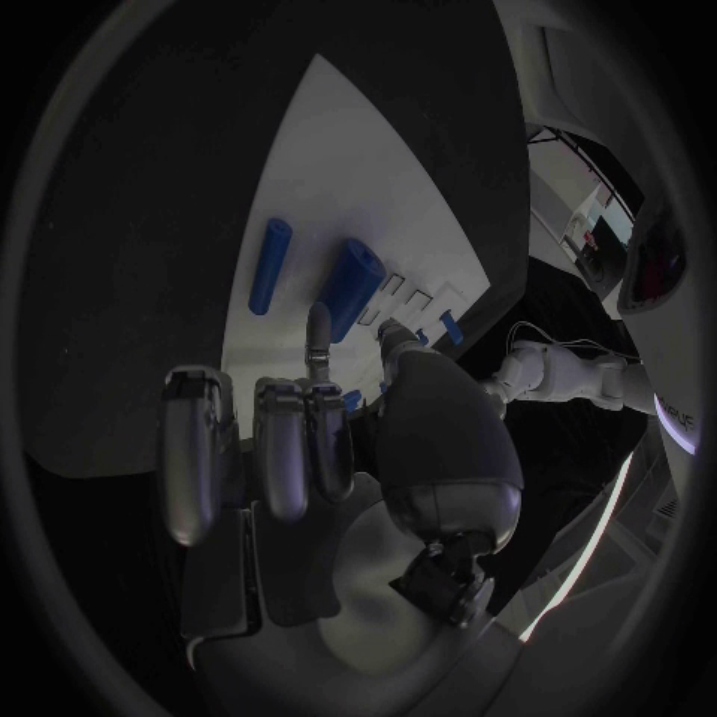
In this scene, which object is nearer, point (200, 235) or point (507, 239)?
point (200, 235)

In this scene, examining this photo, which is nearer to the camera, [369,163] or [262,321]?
[369,163]

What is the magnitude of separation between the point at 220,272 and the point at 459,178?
0.18 meters

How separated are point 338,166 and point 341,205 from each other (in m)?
0.02

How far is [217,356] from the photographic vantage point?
15.4cm

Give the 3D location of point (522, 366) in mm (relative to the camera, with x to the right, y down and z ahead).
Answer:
(375, 16, 348)

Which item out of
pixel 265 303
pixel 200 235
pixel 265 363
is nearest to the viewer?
pixel 200 235

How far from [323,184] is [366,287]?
57mm

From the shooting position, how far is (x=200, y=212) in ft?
0.25

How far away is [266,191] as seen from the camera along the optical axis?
84 millimetres

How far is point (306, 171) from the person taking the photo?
0.09 metres

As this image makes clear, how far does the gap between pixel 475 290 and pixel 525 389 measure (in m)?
0.24

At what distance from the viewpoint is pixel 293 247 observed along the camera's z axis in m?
0.12

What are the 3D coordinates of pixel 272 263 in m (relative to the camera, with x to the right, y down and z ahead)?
(-0.044, -0.042, 0.101)

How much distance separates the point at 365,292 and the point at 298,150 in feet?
0.26

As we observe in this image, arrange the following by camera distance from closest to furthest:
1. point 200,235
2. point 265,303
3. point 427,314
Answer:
point 200,235, point 265,303, point 427,314

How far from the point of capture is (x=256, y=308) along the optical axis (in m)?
0.12

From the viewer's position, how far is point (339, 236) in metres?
0.12

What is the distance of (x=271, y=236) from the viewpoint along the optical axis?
0.300 ft

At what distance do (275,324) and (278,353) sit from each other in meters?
0.04

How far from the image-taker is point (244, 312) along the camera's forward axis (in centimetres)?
13.5

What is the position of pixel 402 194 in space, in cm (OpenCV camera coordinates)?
(3.5, -9.1, 11.8)

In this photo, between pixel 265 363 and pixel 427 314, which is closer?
pixel 265 363
